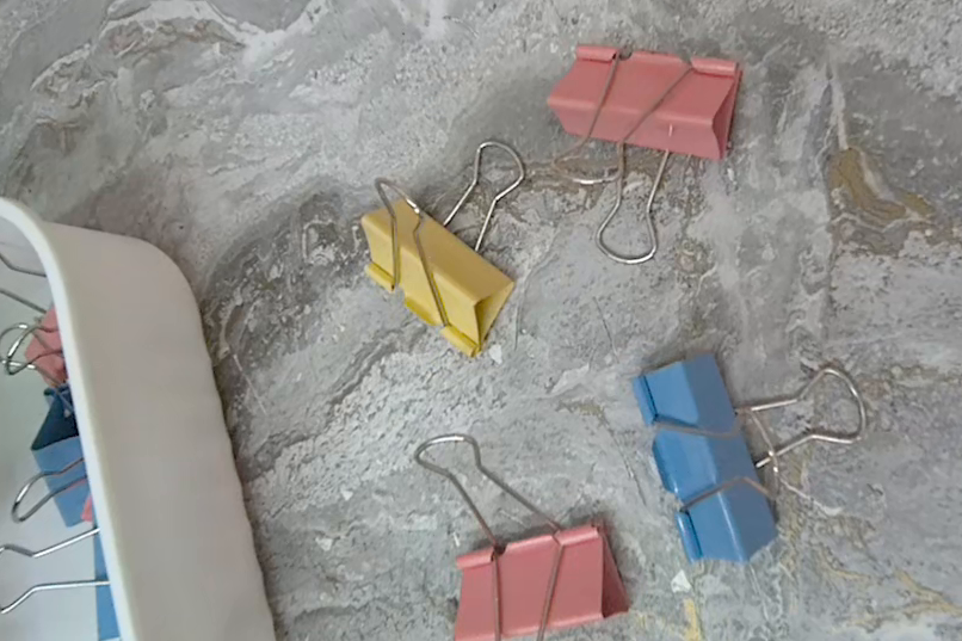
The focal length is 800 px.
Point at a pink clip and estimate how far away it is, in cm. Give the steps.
Location: (645, 99)
Opposite edges: (560, 82), (732, 112)
Apparent size = √((732 − 560)² + (112 − 82)²) = 175 px
Real size ≈ 5.3 cm
Depth = focal length × real size ÷ apparent size = 800 × 5.3 ÷ 175 = 24.2 cm
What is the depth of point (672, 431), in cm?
22.9
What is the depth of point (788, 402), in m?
0.23
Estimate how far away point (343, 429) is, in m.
0.29
